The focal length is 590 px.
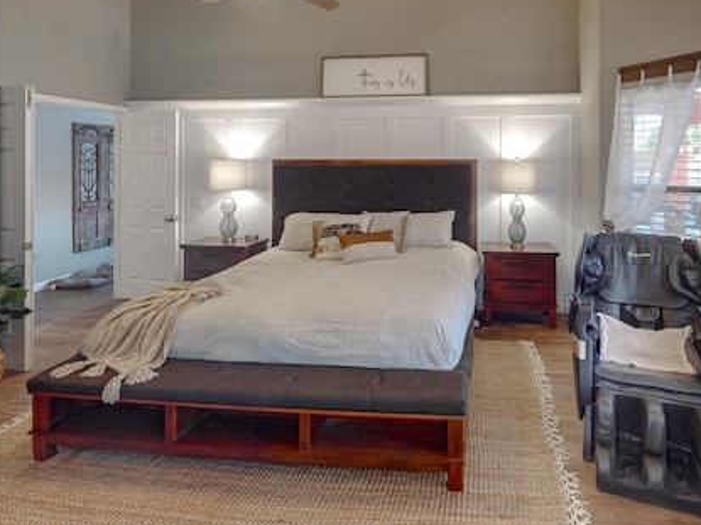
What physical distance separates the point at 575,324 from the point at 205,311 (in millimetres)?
1902

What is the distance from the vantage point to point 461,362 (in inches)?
118

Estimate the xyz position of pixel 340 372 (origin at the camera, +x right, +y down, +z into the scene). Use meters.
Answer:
(-0.04, 0.52, 2.82)

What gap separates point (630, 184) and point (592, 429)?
2.32 meters

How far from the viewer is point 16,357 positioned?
4.33 meters

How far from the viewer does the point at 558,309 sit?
221 inches

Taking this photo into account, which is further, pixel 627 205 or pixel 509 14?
pixel 509 14

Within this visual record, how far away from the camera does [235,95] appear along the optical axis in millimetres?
6153

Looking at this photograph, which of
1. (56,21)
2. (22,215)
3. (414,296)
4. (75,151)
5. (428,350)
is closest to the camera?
(428,350)

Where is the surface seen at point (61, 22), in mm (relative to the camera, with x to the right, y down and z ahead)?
(-2556, -2137, 5423)

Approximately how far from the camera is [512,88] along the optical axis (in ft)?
18.1

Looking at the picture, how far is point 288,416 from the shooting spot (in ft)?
9.63

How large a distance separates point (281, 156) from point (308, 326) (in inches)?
136

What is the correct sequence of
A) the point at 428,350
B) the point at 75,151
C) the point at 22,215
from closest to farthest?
the point at 428,350 < the point at 22,215 < the point at 75,151

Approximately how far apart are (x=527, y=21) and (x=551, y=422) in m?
3.92

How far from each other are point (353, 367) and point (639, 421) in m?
1.32

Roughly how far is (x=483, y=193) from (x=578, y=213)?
92 cm

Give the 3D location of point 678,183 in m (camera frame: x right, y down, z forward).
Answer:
(2.35, -0.57, 4.05)

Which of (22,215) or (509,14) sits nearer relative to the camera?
(22,215)

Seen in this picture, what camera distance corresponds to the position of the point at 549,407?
345 cm

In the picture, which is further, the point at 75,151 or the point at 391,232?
the point at 75,151

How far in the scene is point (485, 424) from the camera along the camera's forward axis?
3.22m

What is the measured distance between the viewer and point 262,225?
6.23m
